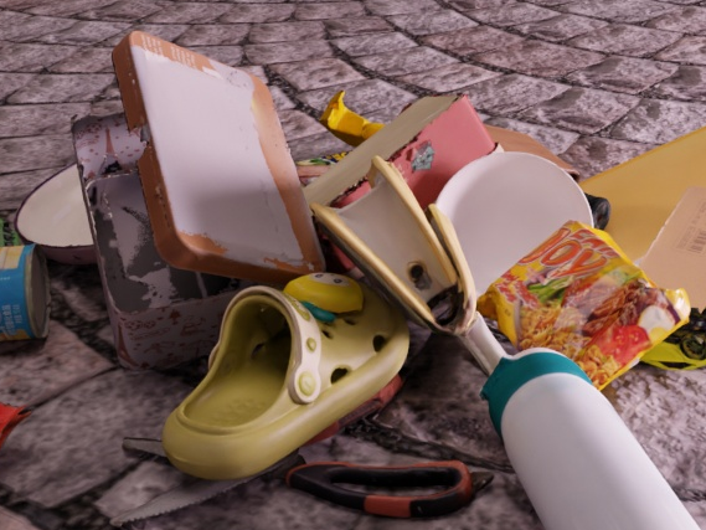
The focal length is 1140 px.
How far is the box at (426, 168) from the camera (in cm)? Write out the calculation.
Opposite edges: (322, 246), (487, 128)
Actual size across the view ≈ 15.8 cm
Apparent size = √((487 − 322)² + (246 − 128)²) = 203 px
Depth = focal length × actual size ÷ apparent size = 1140 × 15.8 ÷ 203 = 88.7 cm
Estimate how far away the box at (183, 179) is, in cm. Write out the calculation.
Opposite edges: (133, 31), (204, 355)
Actual size across the view ≈ 22.5 cm
Apparent size = √((204 − 133)² + (355 − 31)²) = 332 px
Depth = focal length × actual size ÷ apparent size = 1140 × 22.5 ÷ 332 = 77.3 cm
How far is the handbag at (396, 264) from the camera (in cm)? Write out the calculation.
Opposite edges: (310, 196), (487, 372)
Actual size across the view ≈ 16.3 cm
Apparent size = √((487 − 310)² + (372 − 196)²) = 250 px
Depth = focal length × actual size ÷ apparent size = 1140 × 16.3 ÷ 250 = 74.3 cm
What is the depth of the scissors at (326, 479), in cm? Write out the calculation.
Opposite edges: (111, 520), (459, 511)
Actual size across the view ≈ 20.3 cm
Apparent size = √((459 − 111)² + (520 − 511)²) = 348 px
Depth = focal length × actual size ÷ apparent size = 1140 × 20.3 ÷ 348 = 66.5 cm
